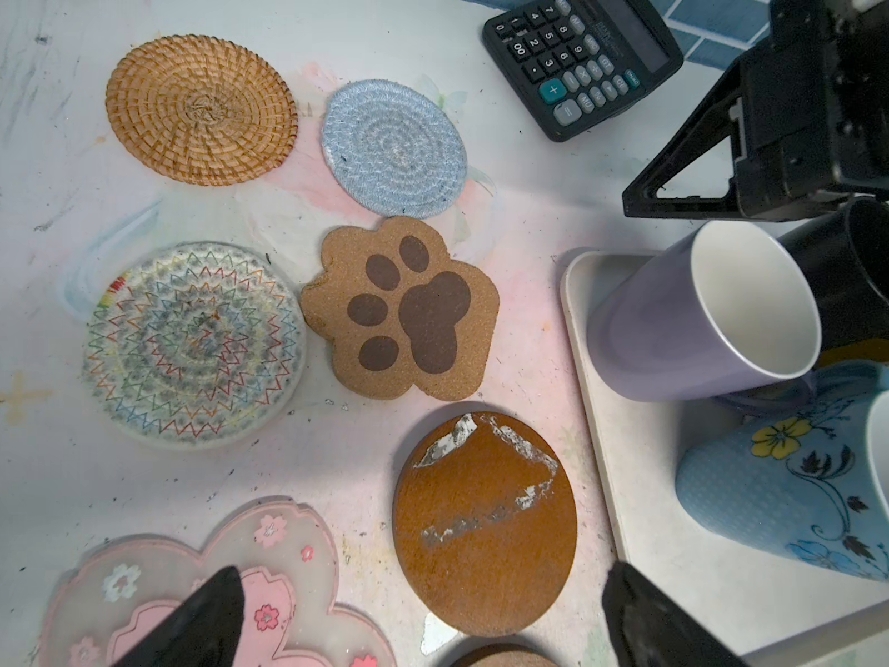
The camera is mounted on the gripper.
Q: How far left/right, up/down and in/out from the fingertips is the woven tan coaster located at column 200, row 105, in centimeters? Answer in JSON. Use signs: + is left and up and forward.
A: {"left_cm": 13.4, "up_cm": 11.7, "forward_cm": 21.3}
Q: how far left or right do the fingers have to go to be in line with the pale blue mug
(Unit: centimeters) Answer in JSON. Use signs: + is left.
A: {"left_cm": -18.6}
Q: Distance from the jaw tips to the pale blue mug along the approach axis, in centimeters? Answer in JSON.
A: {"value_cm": 6.3}
